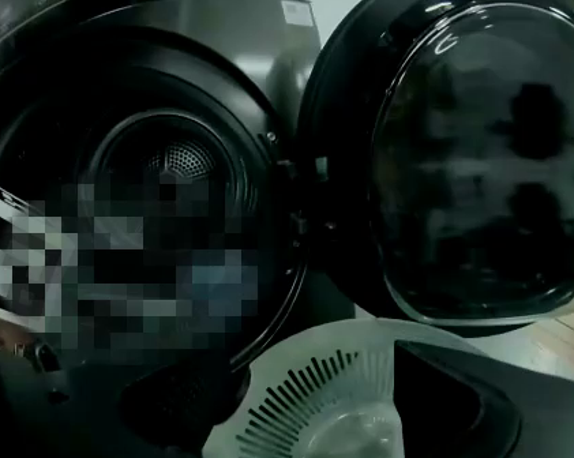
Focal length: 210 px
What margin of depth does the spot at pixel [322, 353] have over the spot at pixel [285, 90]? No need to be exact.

59 mm

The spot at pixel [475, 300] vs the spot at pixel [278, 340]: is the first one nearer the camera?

yes

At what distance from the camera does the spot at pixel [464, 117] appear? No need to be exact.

111 mm

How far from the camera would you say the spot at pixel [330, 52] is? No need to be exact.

146 mm

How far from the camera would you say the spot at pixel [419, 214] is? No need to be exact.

150 mm

